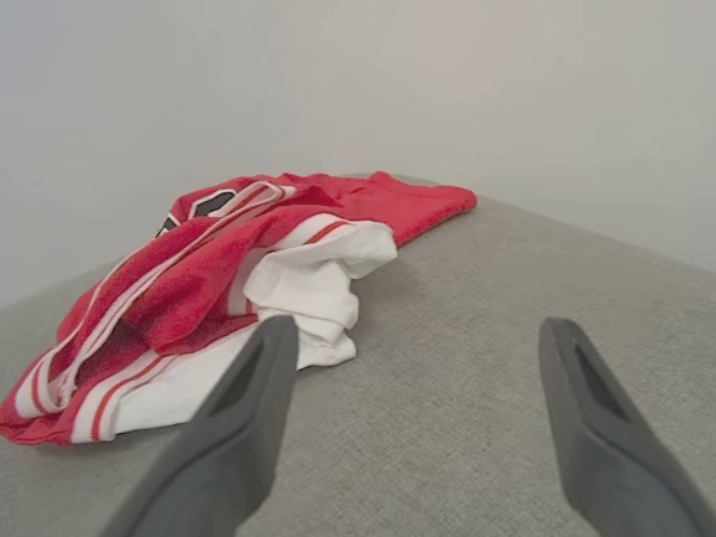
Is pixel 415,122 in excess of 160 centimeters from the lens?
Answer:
No
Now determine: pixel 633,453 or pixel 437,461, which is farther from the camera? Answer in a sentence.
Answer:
I'd go with pixel 437,461.
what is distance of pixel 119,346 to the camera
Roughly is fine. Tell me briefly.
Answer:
About 34 centimeters from the camera.
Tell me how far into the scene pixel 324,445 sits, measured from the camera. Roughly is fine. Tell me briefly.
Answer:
Roughly 28 centimeters.
